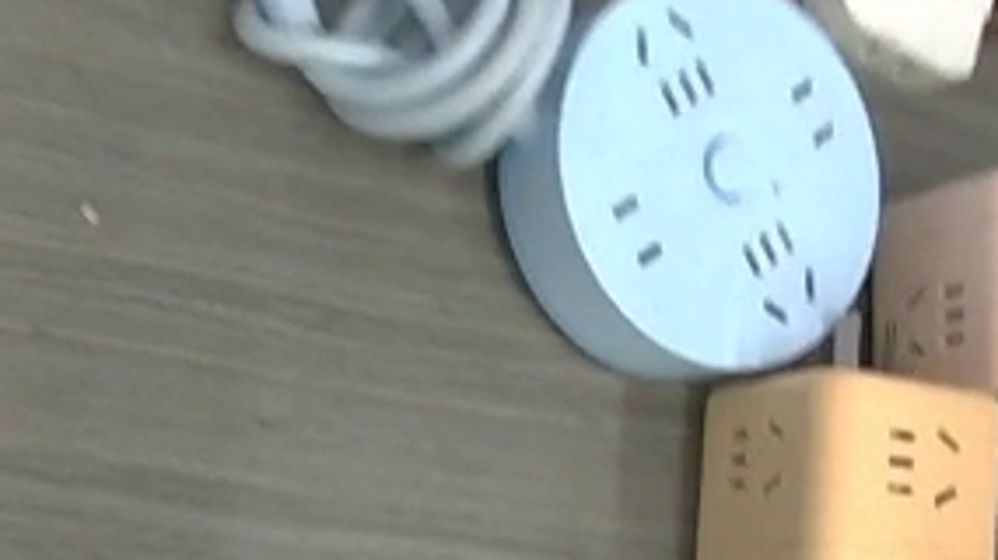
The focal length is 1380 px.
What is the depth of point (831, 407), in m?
0.320
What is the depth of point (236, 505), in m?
0.318
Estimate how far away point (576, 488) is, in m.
0.353
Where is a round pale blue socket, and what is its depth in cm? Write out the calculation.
Position in the image: (695, 197)
Edges: (597, 360), (808, 17)
Apparent size = √((808 − 597)² + (360 − 17)²) = 403 px
True size ≈ 10.4 cm
Depth = focal length × true size ÷ apparent size = 1380 × 10.4 ÷ 403 = 35.6 cm
